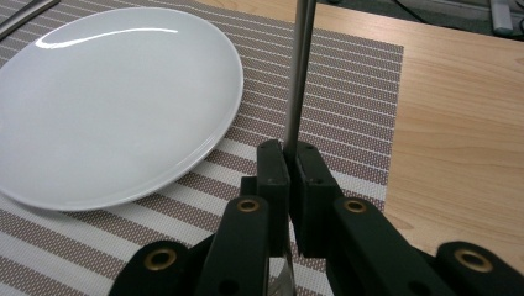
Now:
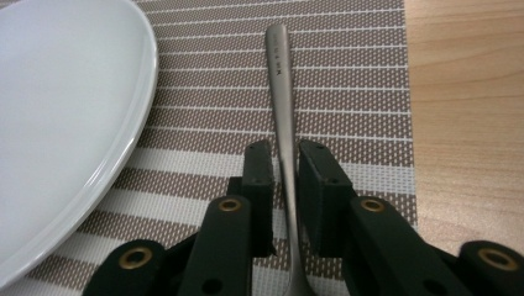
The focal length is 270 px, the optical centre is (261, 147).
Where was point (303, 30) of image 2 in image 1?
[334, 88]
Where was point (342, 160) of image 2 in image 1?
[347, 174]
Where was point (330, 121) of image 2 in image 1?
[343, 150]
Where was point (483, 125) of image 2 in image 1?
[427, 172]
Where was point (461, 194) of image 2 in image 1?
[409, 206]
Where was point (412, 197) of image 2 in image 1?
[382, 203]
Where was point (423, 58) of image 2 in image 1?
[403, 126]
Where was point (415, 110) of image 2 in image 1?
[393, 155]
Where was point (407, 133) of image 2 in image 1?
[386, 167]
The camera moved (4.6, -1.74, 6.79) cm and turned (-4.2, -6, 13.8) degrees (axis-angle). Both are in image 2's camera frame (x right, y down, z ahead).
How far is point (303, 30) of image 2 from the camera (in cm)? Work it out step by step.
Same point in image 1: (334, 88)
Lens distortion: small
Corrected for the turn = (334, 88) rotated by (4.2, 6, -13.8) degrees = (347, 45)
Parallax in x = 347 - 303 = 44 px
Pixels from centre = 347 - 261 = 86 px
Depth = (focal length * move right - pixels from centre * move ahead) / parallax = (270 * 4.6 - 86 * 6.79) / 44 = (1242 - 583.94) / 44 = 658.06 / 44 = 15.0 cm
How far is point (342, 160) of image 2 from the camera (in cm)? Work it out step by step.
Same point in image 1: (347, 174)
Lens distortion: small
Corrected for the turn = (347, 174) rotated by (4.2, 6, -13.8) degrees = (381, 129)
Parallax in x = 381 - 342 = 39 px
Pixels from centre = 381 - 261 = 120 px
Depth = (focal length * move right - pixels from centre * move ahead) / parallax = (270 * 4.6 - 120 * 6.79) / 39 = (1242 - 814.8) / 39 = 427.2 / 39 = 11.0 cm
